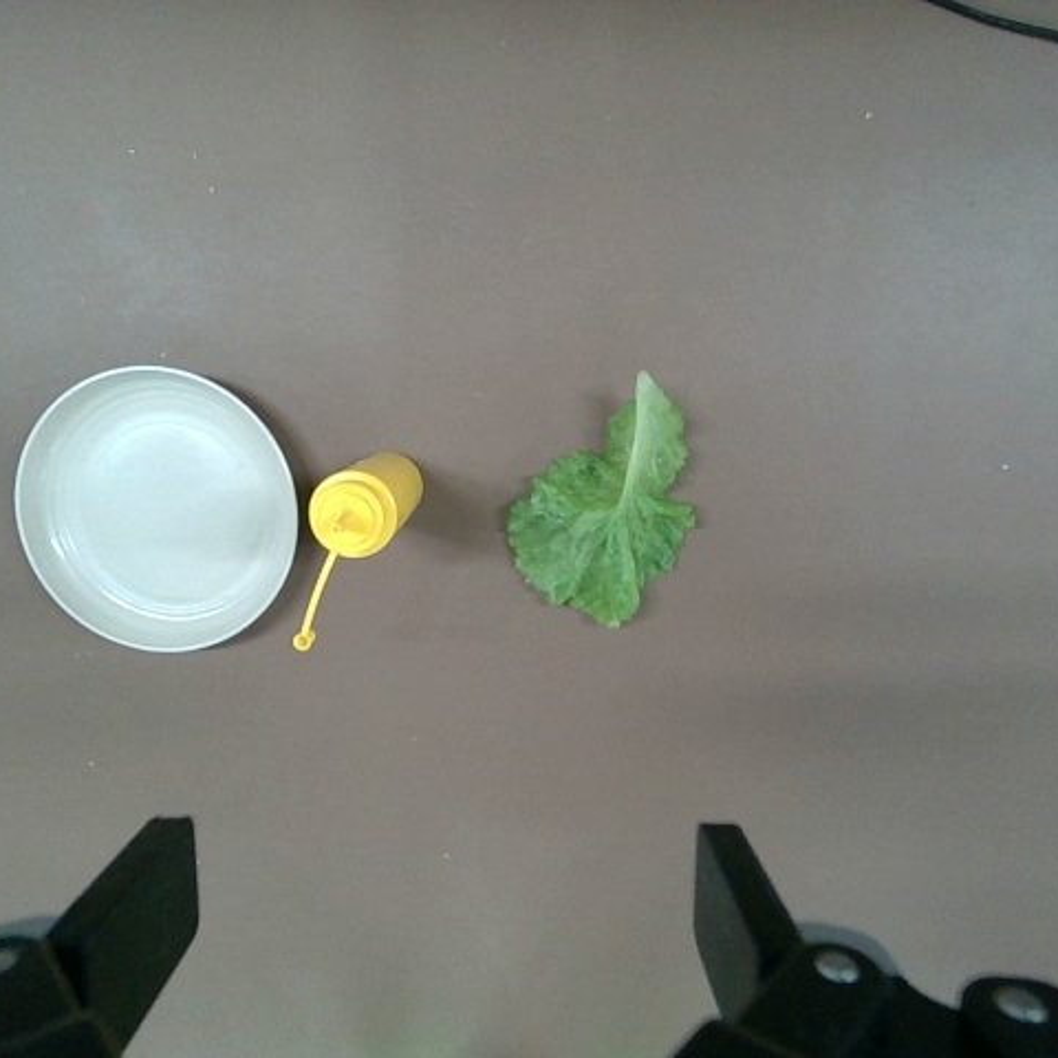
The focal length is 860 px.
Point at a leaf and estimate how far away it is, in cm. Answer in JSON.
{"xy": [596, 530], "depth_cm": 57.8}
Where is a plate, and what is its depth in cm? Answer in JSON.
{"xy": [155, 486], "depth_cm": 59.8}
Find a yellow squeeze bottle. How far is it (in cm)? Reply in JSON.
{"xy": [360, 505], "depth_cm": 44.6}
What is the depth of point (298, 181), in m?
0.56
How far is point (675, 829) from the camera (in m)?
0.63
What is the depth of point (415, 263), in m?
0.57
